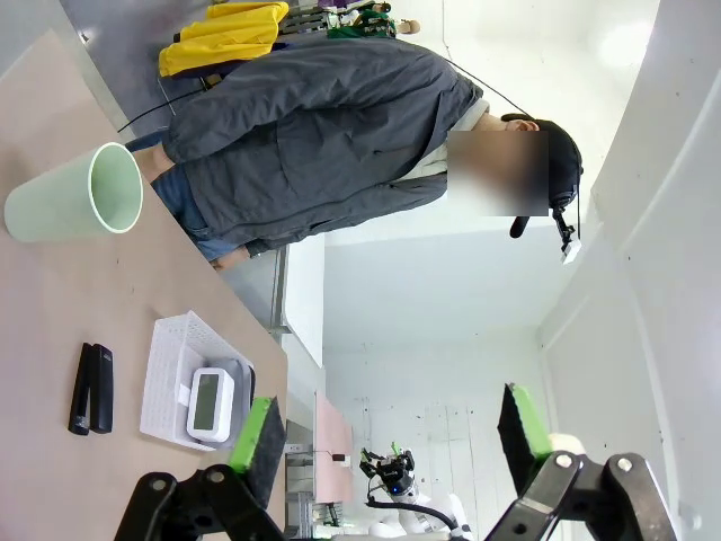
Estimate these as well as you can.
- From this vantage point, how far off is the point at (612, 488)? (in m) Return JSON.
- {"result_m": 0.077}
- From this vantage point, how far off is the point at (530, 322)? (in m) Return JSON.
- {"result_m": 3.343}
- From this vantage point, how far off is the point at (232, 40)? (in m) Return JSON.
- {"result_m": 1.701}
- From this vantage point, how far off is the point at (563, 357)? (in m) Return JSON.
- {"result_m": 2.914}
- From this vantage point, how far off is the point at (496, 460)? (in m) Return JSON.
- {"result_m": 3.110}
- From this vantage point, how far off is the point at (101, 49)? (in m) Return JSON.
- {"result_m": 1.376}
